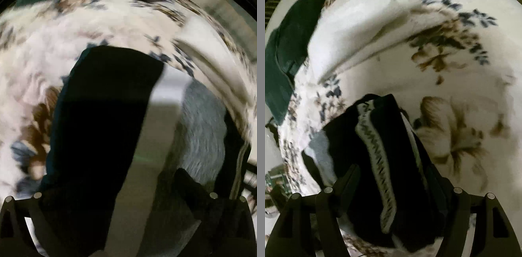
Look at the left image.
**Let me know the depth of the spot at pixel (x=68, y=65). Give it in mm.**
About 125 mm.

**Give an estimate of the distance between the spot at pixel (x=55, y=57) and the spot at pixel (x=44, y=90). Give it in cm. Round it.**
About 5 cm.

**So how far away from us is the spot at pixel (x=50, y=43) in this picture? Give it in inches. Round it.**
About 5 in.

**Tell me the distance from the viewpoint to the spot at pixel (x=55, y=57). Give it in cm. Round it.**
About 12 cm.

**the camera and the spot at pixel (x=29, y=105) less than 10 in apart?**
Yes.

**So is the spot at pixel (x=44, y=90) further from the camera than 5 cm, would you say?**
Yes.

